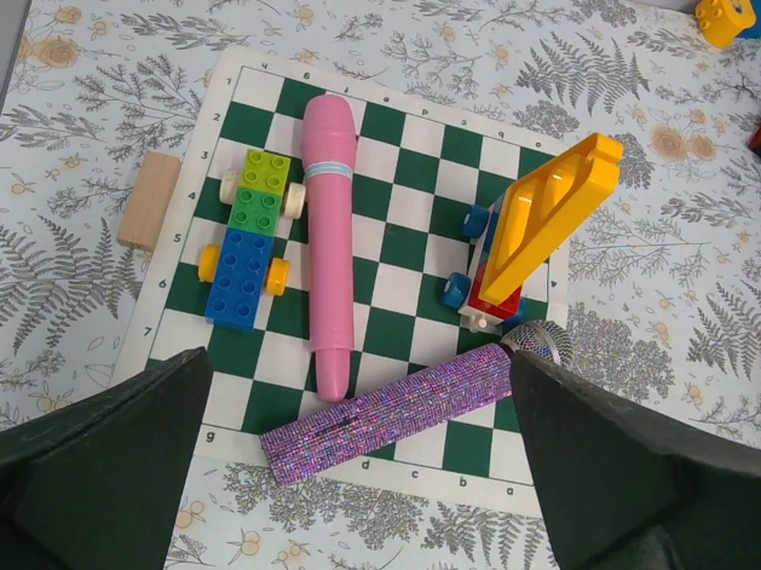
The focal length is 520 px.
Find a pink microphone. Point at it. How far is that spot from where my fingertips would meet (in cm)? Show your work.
Where the fingertips would meet: at (355, 361), depth ≈ 14.9 cm
Pink microphone: at (329, 138), depth ≈ 39.8 cm
Ahead = object depth - fingertip depth = 39.8 - 14.9 = 24.9 cm
Right of the fingertips ≈ -2.3 cm
Down from the fingertips ≈ -13.9 cm
Straight-line distance = sqrt(ahead^2 + right^2 + down^2) = sqrt(24.9^2 + (-2.3)^2 + (-13.9)^2) = 28.6 cm
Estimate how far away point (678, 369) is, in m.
0.449
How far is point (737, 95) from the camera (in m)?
0.565
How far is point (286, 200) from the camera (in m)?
0.395
